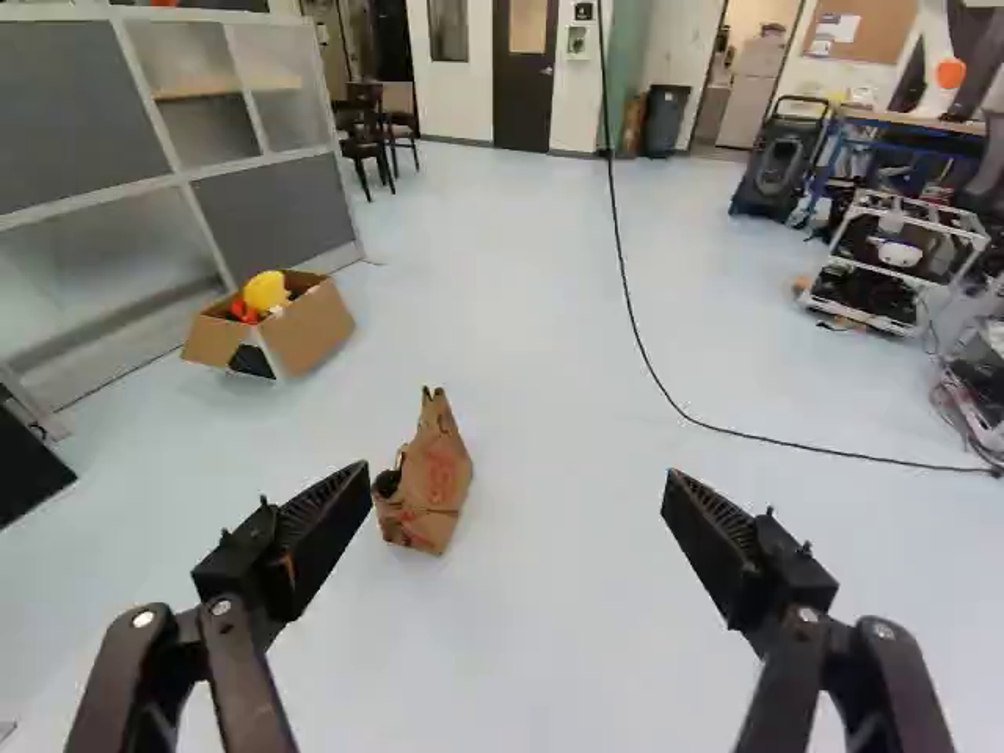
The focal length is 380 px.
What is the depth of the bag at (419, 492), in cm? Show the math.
Physical size ≈ 40.9 cm
Opposite edges: (400, 545), (451, 406)
Size in pixels = √((451 − 400)² + (545 − 406)²) = 148 px
Distance from the camera = focal length × physical size / size in pixels = 380 × 40.9 / 148 = 105.0 cm
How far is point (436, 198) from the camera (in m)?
4.053
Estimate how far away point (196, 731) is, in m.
0.743
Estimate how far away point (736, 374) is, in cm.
168.1
